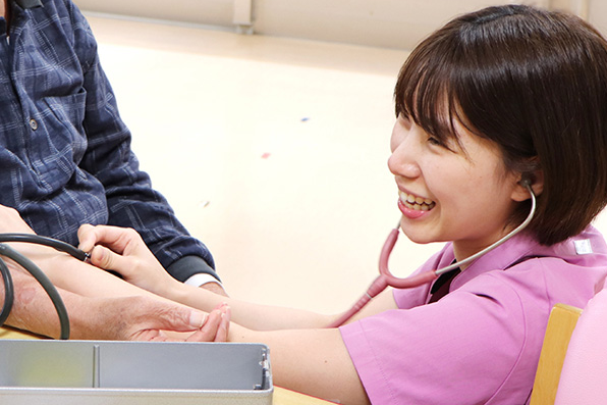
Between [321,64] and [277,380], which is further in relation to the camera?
[321,64]

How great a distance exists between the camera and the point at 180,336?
48.8 inches

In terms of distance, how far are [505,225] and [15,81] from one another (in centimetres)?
68

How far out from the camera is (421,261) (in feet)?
9.78

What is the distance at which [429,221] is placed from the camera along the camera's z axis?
133 cm

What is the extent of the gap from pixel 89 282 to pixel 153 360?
0.88 feet

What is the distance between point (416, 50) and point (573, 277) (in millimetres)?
290

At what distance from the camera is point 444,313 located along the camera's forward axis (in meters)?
1.23

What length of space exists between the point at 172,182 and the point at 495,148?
2.10 meters

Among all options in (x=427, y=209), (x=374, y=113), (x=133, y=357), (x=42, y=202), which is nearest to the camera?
(x=133, y=357)

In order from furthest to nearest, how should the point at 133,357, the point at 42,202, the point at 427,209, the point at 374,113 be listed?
the point at 374,113 > the point at 42,202 > the point at 427,209 > the point at 133,357

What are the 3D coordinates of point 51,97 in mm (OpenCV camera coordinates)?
(-349, -145, 1701)

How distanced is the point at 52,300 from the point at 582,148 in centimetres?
55

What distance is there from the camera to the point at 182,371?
3.69 ft

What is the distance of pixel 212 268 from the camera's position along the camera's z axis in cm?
187

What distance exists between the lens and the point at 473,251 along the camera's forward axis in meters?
1.38

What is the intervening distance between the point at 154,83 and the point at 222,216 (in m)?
1.05

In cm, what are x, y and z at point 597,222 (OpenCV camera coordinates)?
(74, 5, 317)

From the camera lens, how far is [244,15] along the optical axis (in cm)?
470

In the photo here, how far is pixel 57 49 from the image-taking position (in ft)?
5.70

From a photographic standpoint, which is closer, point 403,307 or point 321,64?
point 403,307

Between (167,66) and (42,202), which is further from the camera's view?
(167,66)

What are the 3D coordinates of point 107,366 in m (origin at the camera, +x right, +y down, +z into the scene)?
(-0.18, 0.15, 1.12)
